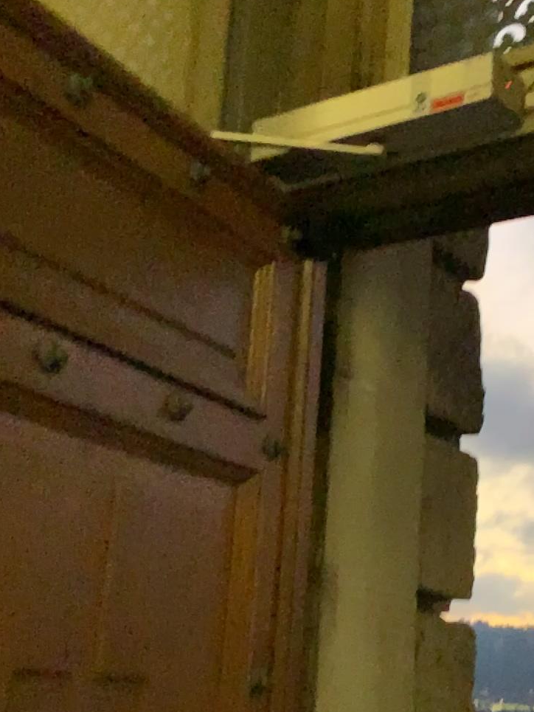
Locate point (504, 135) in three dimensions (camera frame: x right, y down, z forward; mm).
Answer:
(527, -488, 2615)

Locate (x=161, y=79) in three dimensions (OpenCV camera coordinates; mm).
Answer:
(-278, -735, 3205)

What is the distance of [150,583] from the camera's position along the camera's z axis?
2258 mm

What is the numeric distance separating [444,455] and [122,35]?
4.68ft

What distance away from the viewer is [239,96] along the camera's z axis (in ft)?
10.3

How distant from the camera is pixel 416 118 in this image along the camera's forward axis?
2647mm

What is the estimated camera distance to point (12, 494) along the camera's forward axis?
6.42 ft

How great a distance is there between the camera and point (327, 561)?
279cm

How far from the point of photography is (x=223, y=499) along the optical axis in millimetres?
2482

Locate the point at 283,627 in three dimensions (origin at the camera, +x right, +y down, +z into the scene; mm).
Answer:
(37, 610, 2617)

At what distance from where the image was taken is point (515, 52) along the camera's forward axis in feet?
8.58

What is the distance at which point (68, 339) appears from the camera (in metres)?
2.11

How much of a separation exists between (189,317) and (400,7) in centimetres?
113

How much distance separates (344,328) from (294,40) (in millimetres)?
784

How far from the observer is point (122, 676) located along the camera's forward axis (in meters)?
2.16
